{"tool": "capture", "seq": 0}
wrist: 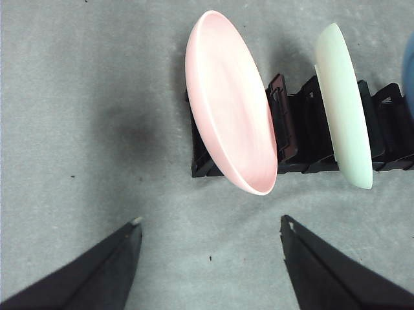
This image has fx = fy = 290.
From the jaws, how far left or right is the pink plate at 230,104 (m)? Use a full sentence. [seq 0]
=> The horizontal offset in the image from the tool tip to the pink plate at 230,104 is 0.019 m to the right.
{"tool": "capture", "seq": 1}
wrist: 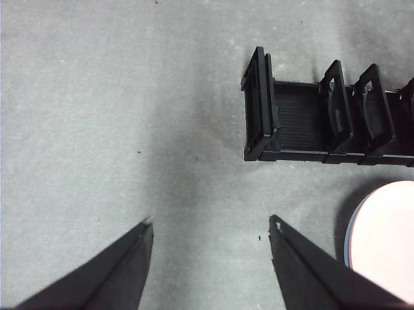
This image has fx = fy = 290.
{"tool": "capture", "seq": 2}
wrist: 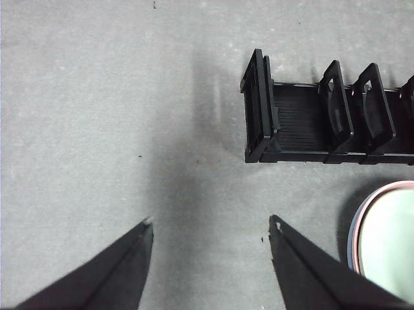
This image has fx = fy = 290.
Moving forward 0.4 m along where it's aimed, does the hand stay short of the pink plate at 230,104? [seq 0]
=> no
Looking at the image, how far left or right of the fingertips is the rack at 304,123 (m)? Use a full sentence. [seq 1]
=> The lateral offset of the rack at 304,123 from the gripper fingertips is 0.130 m to the right.
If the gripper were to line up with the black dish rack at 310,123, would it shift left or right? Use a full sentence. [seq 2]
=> The side of the gripper that the black dish rack at 310,123 is on is the right.
